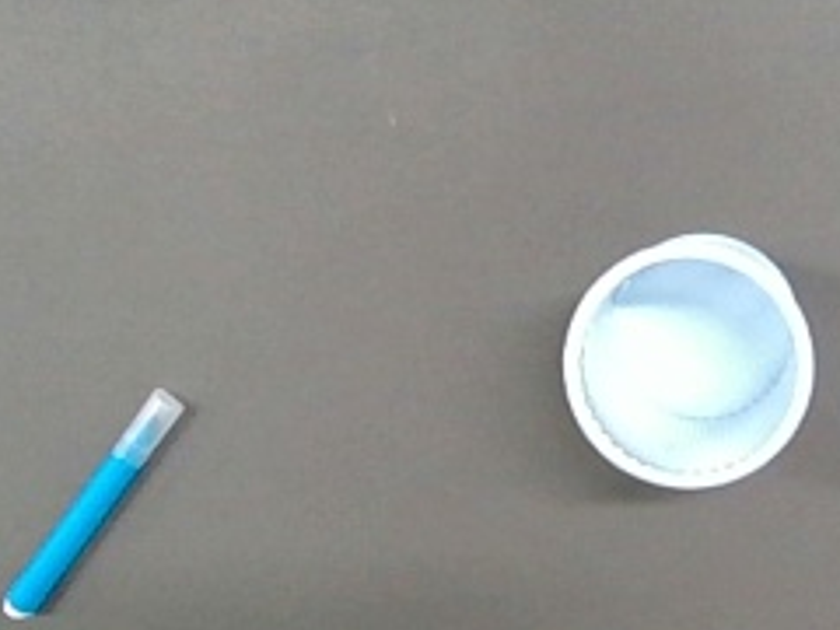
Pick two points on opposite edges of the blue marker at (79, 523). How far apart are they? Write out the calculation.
Actual size: about 13.4 cm
Edges: (11, 619), (171, 397)
Size in pixels = sqrt((171 - 11)^2 + (619 - 397)^2) = 274 px
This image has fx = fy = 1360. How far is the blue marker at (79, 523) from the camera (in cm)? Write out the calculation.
Depth = focal length * actual size / size in pixels = 1360 * 13.4 / 274 = 66.5 cm
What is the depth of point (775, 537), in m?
0.599
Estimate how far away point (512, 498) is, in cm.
61.0
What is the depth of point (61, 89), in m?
0.605
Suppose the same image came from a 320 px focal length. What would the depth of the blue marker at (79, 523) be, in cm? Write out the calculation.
Depth = focal length * actual size / size in pixels = 320 * 13.4 / 274 = 15.6 cm
